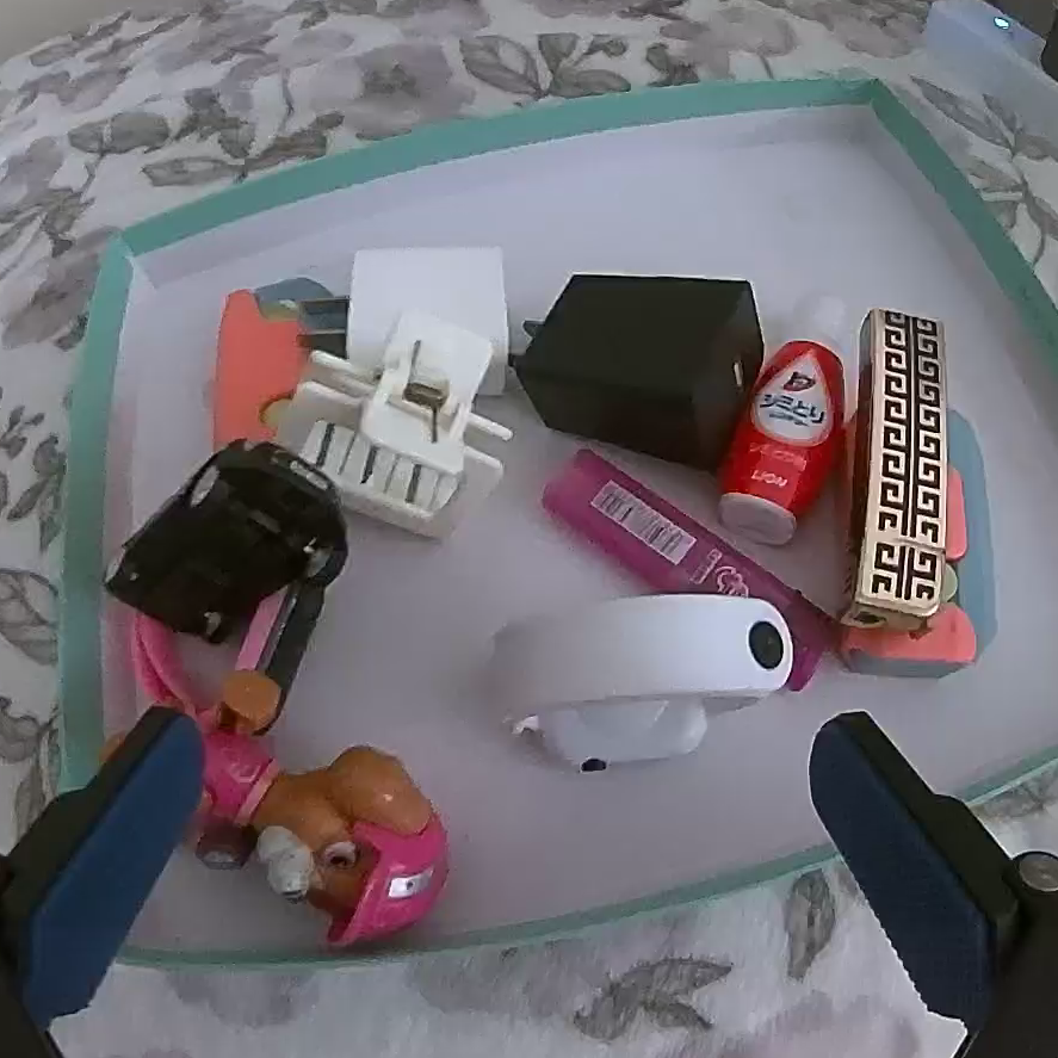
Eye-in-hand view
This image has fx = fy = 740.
Prompt: Sliding the small red bottle at [789, 437] straight sideways out of the frame, which way is the longer trip, right or left?
Response: left

Prompt: If the camera pans steadily, which direction, right or left, keeps the small red bottle at [789, 437] in view the longest?
Response: right

